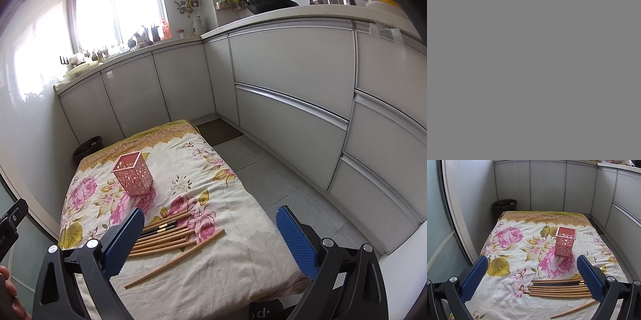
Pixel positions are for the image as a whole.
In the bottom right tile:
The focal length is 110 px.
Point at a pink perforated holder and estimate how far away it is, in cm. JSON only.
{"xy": [565, 241], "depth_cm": 39.9}
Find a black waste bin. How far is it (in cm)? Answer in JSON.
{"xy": [504, 207], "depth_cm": 97.7}
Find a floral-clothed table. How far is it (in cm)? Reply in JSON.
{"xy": [515, 308], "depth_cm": 24.7}
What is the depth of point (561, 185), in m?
1.16
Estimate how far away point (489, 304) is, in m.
0.25
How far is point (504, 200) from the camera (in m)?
1.20
